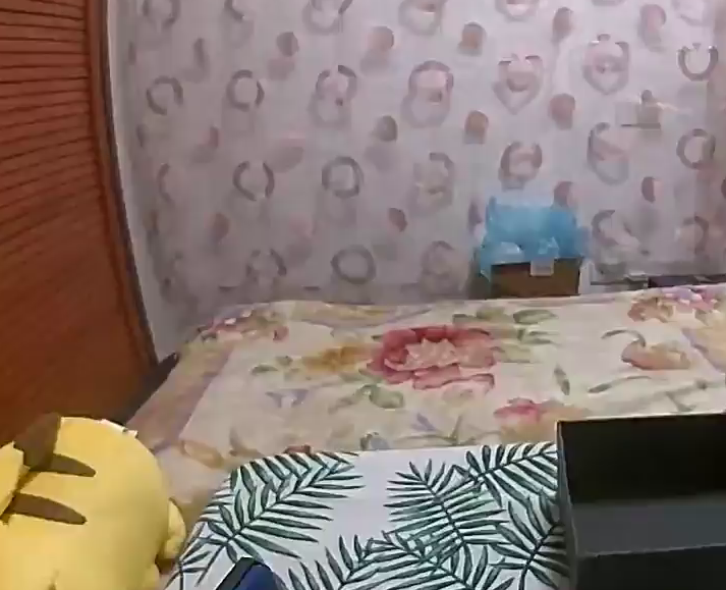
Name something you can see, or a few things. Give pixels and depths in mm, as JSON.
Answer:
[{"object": "floral cover", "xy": [472, 353], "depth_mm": 1281}, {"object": "yellow plush toy", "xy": [35, 556], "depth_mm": 511}, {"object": "open black box", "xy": [670, 505], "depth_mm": 355}]

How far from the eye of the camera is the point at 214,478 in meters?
0.901

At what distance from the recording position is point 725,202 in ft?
6.564

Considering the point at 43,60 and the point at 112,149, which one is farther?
the point at 112,149

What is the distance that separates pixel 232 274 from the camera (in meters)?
2.312

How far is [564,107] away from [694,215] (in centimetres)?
62.0

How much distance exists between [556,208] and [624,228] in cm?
26.4

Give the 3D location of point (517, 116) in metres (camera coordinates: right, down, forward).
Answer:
(0.507, -0.628, 2.073)

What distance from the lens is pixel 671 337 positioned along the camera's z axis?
4.007 feet

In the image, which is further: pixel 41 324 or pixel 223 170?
pixel 223 170

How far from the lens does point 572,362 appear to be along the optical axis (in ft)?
3.928

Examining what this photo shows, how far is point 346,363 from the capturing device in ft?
4.309

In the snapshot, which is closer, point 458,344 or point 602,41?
point 458,344

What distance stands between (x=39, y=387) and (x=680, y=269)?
206.6cm

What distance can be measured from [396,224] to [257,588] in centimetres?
212.8

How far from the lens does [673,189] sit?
2.029m

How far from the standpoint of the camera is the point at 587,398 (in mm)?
1041

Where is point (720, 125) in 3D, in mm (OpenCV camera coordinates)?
(1227, -652, 1927)
